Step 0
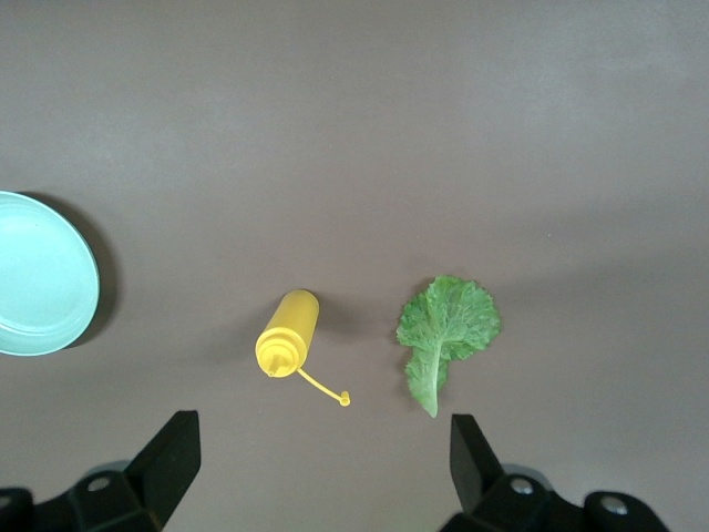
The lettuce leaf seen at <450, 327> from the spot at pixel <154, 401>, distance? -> Approx. 39.3 cm
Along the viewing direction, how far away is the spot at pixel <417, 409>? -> Approx. 56.0 cm
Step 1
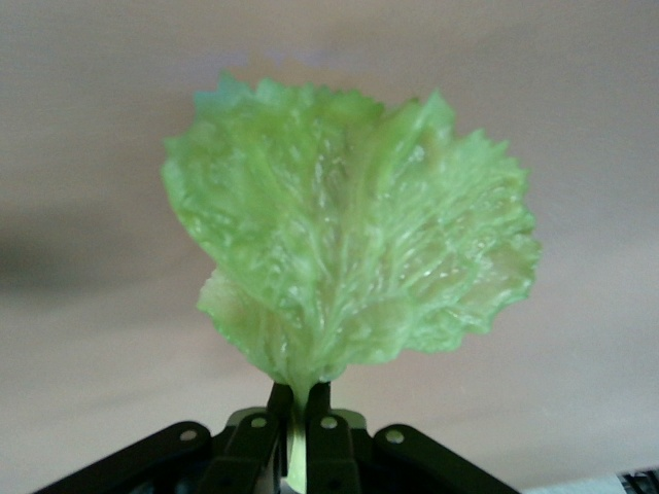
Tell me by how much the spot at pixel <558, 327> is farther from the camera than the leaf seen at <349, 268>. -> Approx. 12.8 cm
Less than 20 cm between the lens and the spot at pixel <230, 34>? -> Yes
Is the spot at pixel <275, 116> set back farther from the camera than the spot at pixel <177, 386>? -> No
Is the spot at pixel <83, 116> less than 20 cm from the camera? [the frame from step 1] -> Yes
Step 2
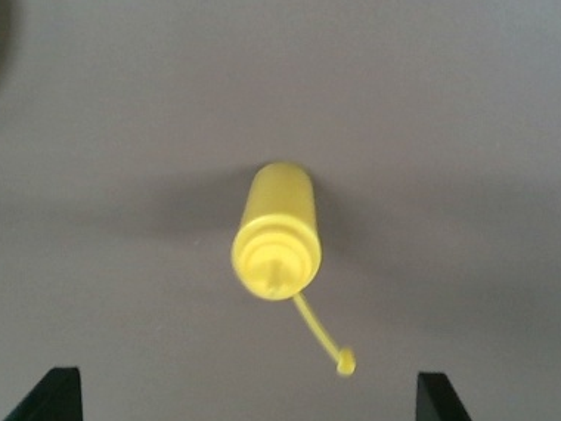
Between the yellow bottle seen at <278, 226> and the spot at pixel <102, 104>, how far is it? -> Approx. 19.6 cm
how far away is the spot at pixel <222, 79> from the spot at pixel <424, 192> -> Approx. 17.4 cm
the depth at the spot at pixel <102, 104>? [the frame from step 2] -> Approx. 42.0 cm
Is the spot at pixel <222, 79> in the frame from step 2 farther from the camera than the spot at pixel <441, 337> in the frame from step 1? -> Yes
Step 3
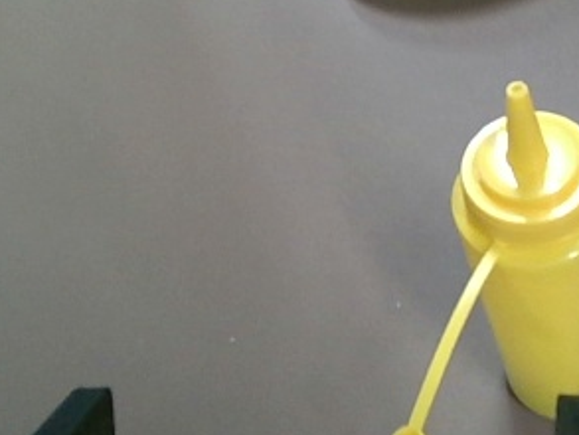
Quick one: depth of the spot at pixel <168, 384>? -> Approx. 38.2 cm
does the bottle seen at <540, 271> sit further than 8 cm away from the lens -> Yes
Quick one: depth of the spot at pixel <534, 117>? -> Approx. 18.3 cm
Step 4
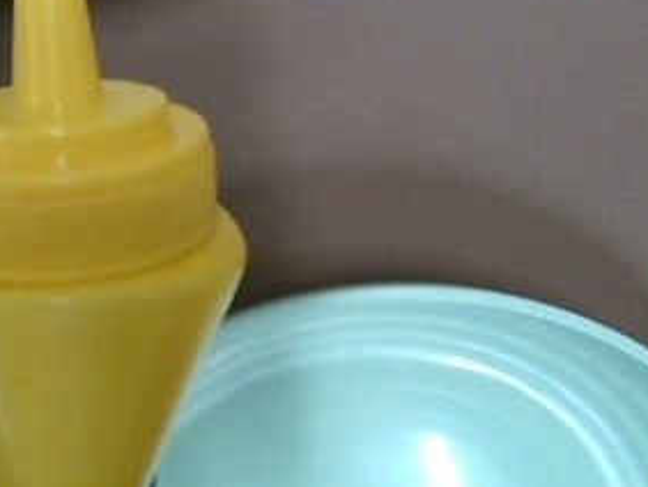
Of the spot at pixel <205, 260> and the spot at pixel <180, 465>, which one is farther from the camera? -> The spot at pixel <180, 465>
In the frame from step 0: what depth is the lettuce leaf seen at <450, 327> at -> Approx. 51.2 cm
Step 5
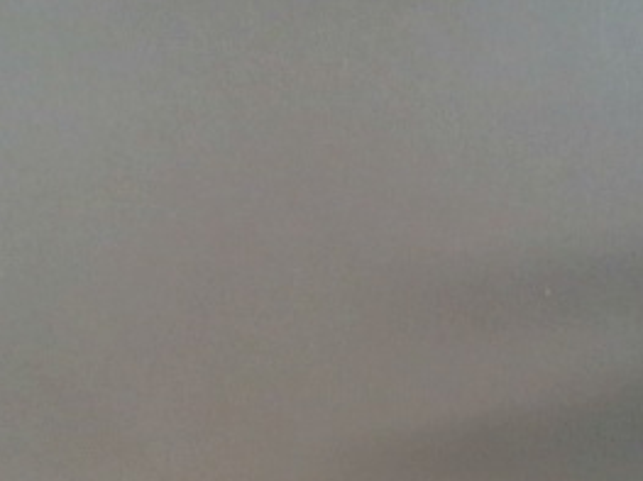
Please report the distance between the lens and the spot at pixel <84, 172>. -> Approx. 43.2 cm
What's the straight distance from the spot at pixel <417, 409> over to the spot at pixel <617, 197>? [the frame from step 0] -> Approx. 35.5 cm
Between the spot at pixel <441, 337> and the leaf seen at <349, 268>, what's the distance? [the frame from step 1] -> Approx. 4.2 cm
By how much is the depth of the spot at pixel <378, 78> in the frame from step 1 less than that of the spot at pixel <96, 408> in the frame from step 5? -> 31.1 cm
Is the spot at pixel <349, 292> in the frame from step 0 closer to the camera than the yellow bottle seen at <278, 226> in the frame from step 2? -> No
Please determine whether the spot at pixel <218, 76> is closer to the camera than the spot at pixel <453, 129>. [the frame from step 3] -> No
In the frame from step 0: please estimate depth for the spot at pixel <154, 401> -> Approx. 55.8 cm
